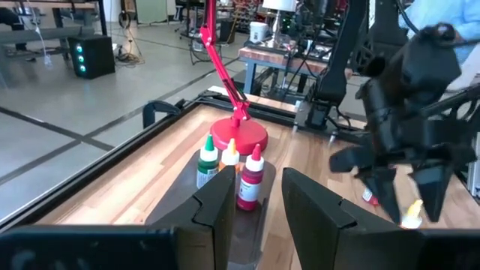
[INFO] TCP advance needed to reach the bottle near (252, 172): 24.2cm
